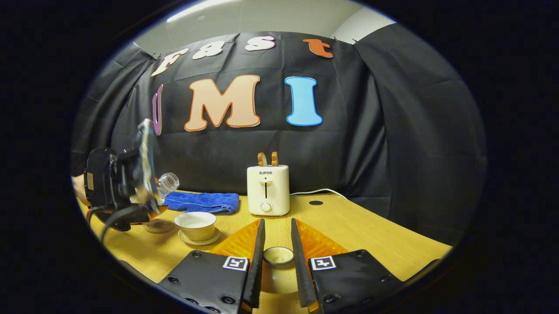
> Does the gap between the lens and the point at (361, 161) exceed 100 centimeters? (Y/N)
N
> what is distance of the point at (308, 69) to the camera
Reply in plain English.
In this image, the depth of the point at (308, 69) is roughly 59.2 centimeters.
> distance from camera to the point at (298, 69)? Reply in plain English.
From the viewpoint of this photo, the point at (298, 69) is 58.9 centimeters away.
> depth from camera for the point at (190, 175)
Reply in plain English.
The distance between the lens and the point at (190, 175) is 60.3 centimeters.
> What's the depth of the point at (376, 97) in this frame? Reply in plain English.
Relative to the camera, the point at (376, 97) sits at a depth of 54.6 centimeters.
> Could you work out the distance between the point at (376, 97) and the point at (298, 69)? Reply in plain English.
In the real scene, the point at (376, 97) and the point at (298, 69) are separated by 45.3 centimeters, point to point.
